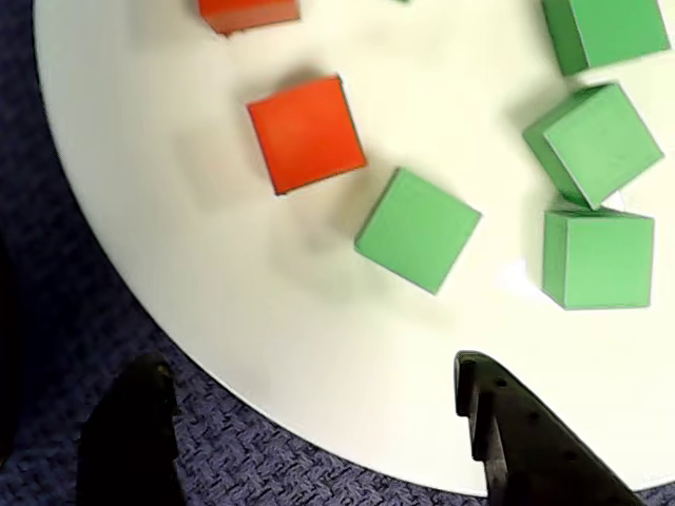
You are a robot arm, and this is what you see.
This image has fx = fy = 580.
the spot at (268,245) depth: 5.8 inches.
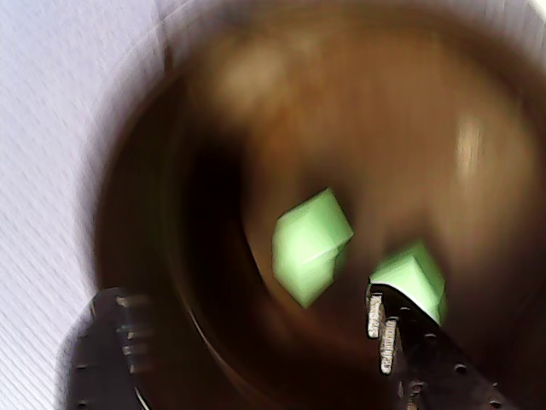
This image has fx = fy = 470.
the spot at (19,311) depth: 9.3 inches.
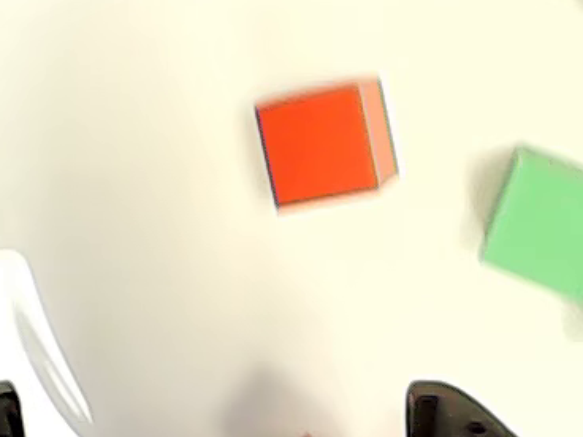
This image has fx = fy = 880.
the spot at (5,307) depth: 8.8 inches.
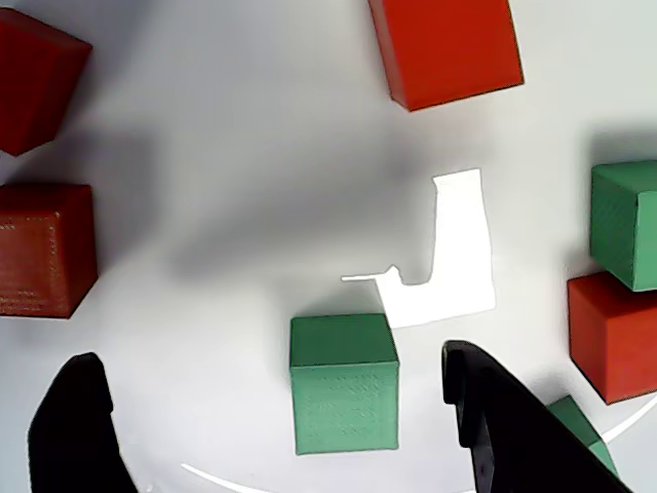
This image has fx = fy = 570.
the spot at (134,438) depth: 4.7 inches.
